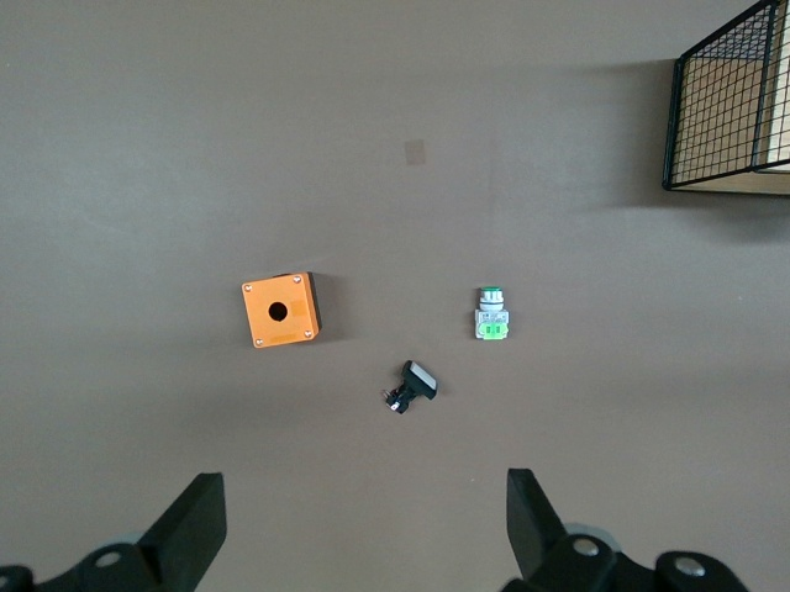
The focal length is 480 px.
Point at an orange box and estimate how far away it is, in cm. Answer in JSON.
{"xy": [284, 315], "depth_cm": 55.2}
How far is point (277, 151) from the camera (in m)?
0.585
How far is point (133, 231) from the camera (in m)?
0.596
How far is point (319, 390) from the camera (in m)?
0.623
